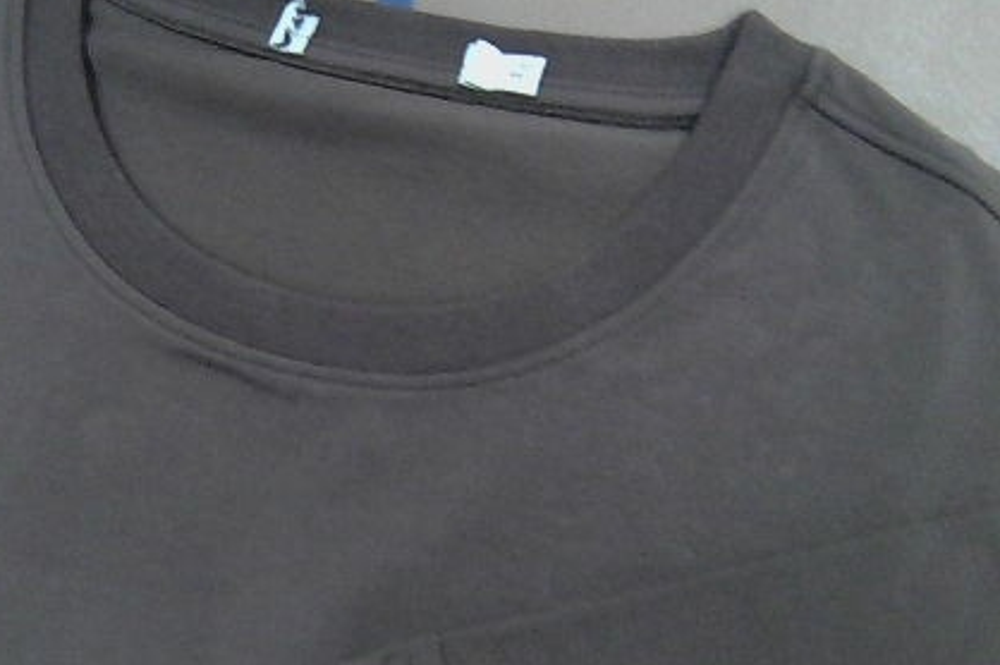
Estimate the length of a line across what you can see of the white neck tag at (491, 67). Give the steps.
Physical span ≈ 1.9 cm
Opposite edges: (465, 60), (538, 81)
Span in pixels = √((538 - 465)² + (81 - 60)²) = 76 px
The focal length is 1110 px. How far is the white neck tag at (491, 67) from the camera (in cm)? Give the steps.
Distance = focal length × physical span / span in pixels = 1110 × 1.9 / 76 = 27.8 cm
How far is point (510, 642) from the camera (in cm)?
23.3
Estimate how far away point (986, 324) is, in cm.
24.3
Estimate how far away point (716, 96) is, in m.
0.266
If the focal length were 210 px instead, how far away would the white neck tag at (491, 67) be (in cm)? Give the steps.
Distance = focal length × physical span / span in pixels = 210 × 1.9 / 76 = 5.2 cm
